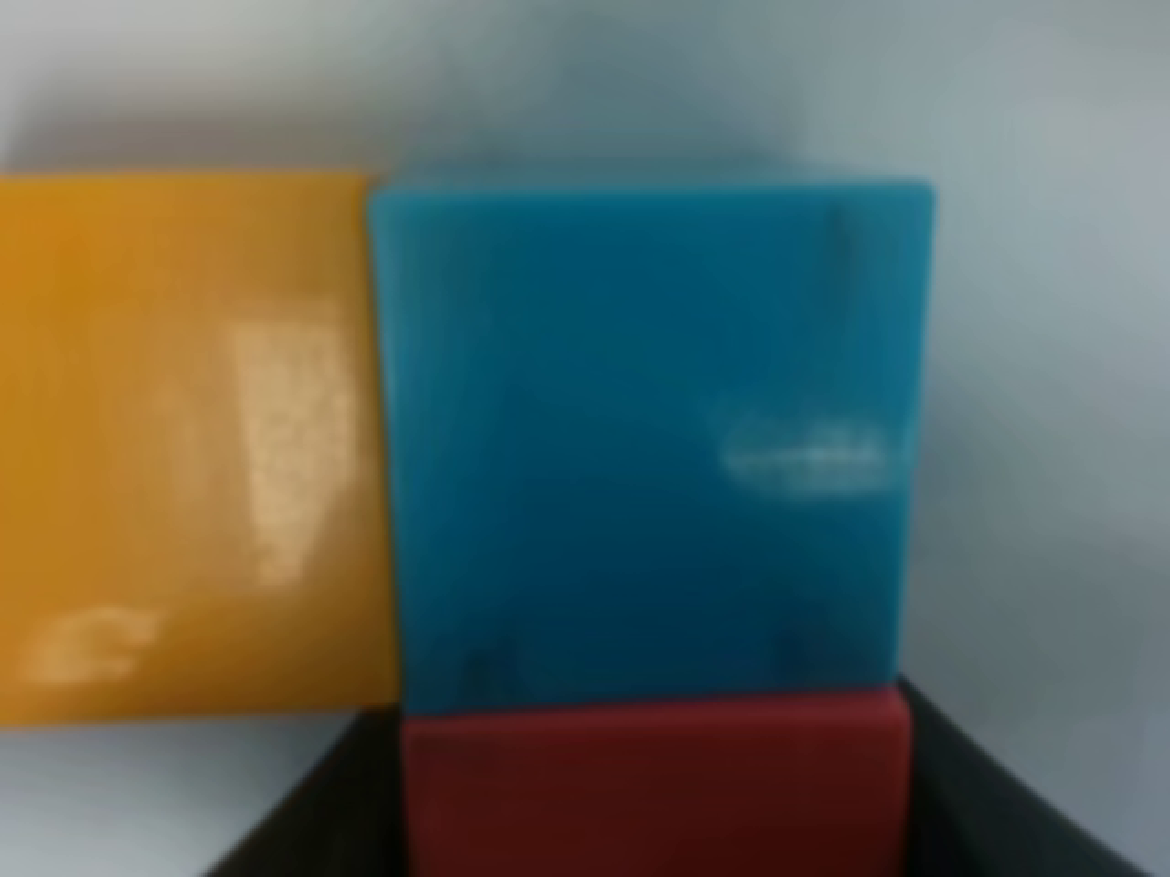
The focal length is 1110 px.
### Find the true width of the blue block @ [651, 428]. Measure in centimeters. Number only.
4.1

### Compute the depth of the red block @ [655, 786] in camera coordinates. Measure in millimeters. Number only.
91

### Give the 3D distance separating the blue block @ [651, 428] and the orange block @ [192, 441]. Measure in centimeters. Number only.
3.6

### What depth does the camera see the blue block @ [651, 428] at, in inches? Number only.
3.4

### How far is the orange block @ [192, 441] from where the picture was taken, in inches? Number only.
3.4

